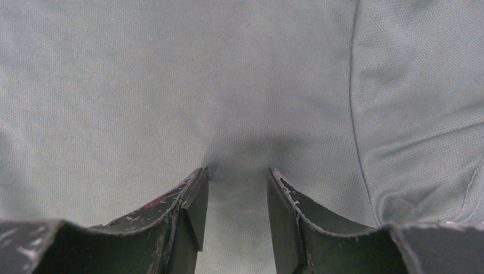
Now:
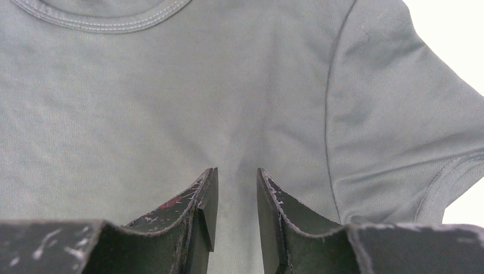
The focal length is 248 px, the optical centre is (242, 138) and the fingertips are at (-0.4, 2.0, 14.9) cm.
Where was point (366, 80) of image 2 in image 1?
[402, 24]
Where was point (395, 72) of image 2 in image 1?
[438, 10]
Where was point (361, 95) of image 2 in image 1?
[395, 43]
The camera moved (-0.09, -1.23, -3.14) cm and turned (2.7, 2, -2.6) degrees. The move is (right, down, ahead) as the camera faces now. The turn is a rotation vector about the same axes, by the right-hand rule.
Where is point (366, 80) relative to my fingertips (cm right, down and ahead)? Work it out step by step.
Match in image 1: (402, 24)
Lens distortion: small
Corrected for the turn = (402, 24) rotated by (-2.7, -2, 2.6) degrees = (392, 47)
Disparity in y = 47 − 80 = -33 px
Pixels from centre = 47 − 138 = -91 px
Depth = (focal length × move down − pixels from centre × move ahead) ÷ disparity = (248 × (-1.23) − (-91) × (-3.14)) ÷ (-33) = (-305.04 − 285.74) ÷ (-33) = -590.78 ÷ (-33) = 17.9 cm
Right of the camera ≈ 9.1 cm
Down from the camera ≈ -4.3 cm
From the fingertips = (right, down, depth) − fingertips = (9.1, -4.3, 17.9) − (-0.4, 2.0, 14.9) = (9.5, -6.3, 3.0) cm
Between the fingers? no
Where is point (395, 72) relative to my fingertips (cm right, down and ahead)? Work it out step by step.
Match in image 1: (438, 10)
Lens distortion: small
Corrected for the turn = (438, 10) rotated by (-2.7, -2, 2.6) degrees = (425, 36)
Disparity in y = 36 − 72 = -36 px
Pixels from centre = 36 − 138 = -102 px
Depth = (focal length × move down − pixels from centre × move ahead) ÷ disparity = (248 × (-1.23) − (-102) × (-3.14)) ÷ (-36) = (-305.04 − 320.28) ÷ (-36) = -625.32 ÷ (-36) = 17.4 cm
Right of the camera ≈ 10.9 cm
Down from the camera ≈ -4.7 cm
From the fingertips = (right, down, depth) − fingertips = (10.9, -4.7, 17.4) − (-0.4, 2.0, 14.9) = (11.3, -6.7, 2.5) cm
Between the fingers? no
